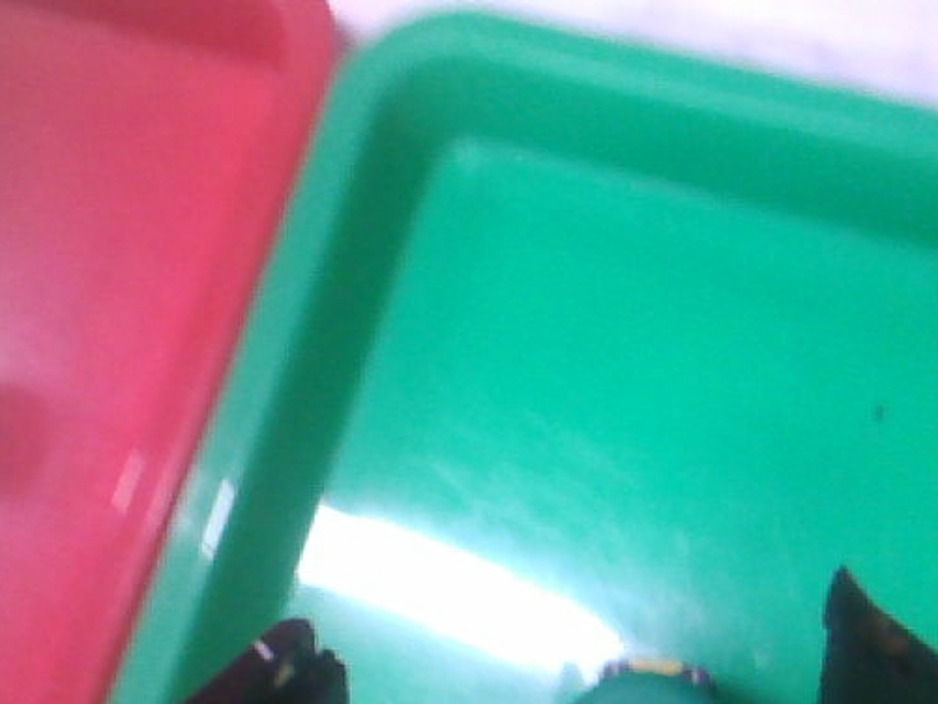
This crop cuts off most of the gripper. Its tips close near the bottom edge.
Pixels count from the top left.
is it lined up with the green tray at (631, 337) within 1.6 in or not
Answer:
yes
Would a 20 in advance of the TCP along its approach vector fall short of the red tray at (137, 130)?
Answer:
no
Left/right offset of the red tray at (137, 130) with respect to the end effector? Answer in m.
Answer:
left: 0.138 m
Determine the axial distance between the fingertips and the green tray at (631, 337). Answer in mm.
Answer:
156 mm
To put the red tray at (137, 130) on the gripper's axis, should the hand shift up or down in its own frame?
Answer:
up
